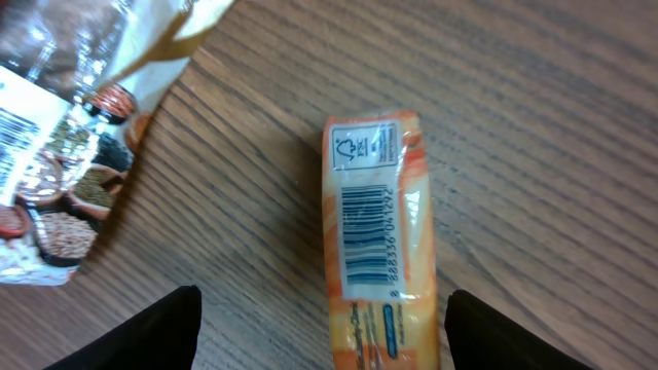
How far is the snack bag located at column 375, row 180 from the end of the gripper fingers, in centimetres? A rough figure will do. Don't use digits.
four centimetres
